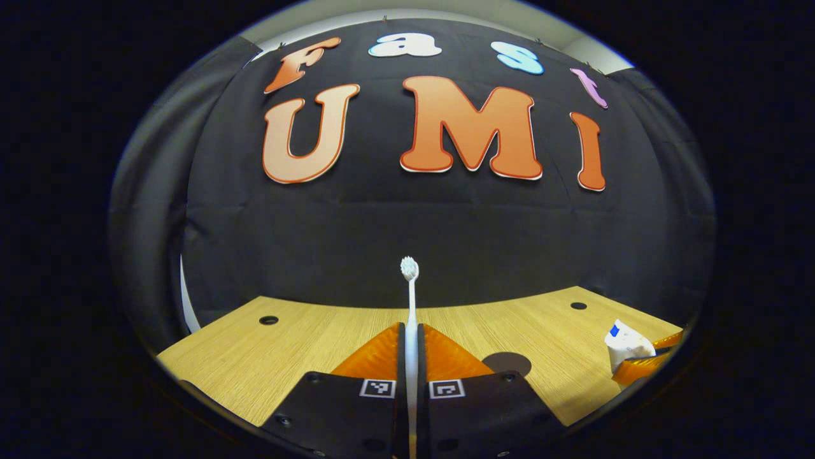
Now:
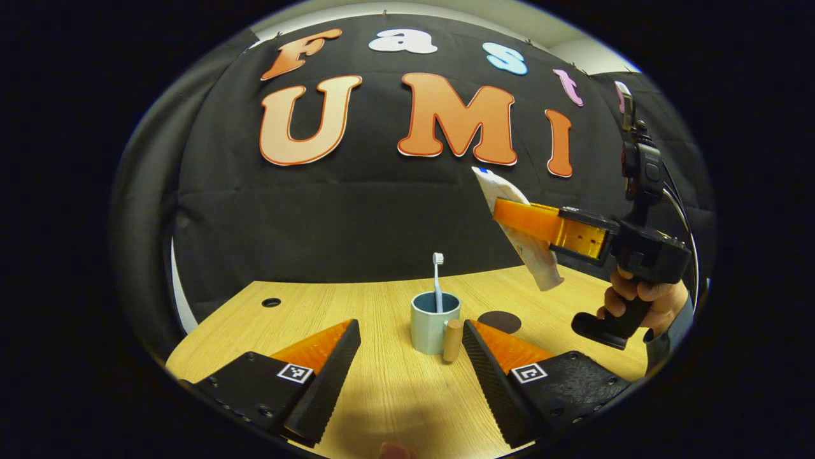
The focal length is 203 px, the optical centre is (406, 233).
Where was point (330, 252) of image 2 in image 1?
[331, 275]
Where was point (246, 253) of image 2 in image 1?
[252, 269]
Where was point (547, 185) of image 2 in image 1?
[579, 202]
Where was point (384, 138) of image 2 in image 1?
[385, 151]
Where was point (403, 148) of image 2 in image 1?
[406, 163]
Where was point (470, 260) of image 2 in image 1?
[487, 288]
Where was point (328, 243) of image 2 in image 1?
[329, 265]
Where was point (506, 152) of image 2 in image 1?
[529, 163]
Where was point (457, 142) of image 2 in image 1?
[470, 153]
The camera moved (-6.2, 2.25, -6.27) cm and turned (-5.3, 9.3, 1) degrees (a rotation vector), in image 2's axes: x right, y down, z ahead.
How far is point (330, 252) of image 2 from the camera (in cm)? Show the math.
In image 1: (331, 275)
Lens distortion: too large to triangulate
Depth ≈ 53.6 cm
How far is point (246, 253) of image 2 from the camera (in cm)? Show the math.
In image 1: (252, 269)
Lens distortion: too large to triangulate
Depth ≈ 48.2 cm
